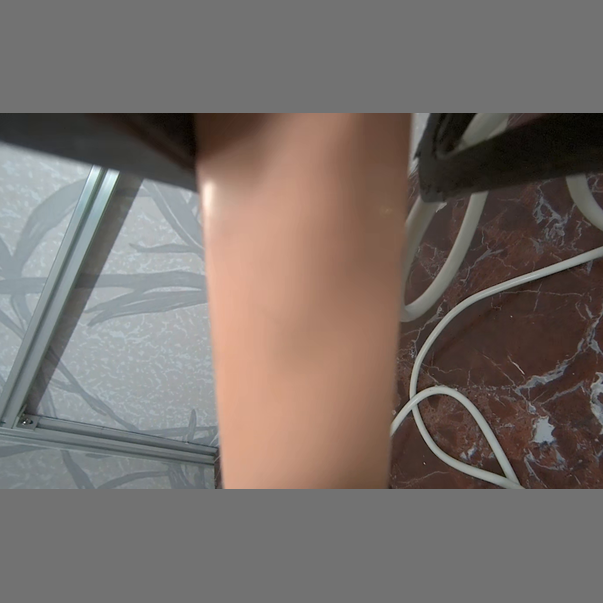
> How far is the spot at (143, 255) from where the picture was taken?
48.5 cm.
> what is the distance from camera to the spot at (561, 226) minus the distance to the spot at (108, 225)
-16.7 cm.
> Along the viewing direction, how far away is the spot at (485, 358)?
29.6 cm.
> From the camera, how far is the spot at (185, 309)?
54.9 cm.
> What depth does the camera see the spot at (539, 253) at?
29.2 cm.
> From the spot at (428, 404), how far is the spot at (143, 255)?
46.3 cm.
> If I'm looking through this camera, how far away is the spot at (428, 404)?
32.7 cm.
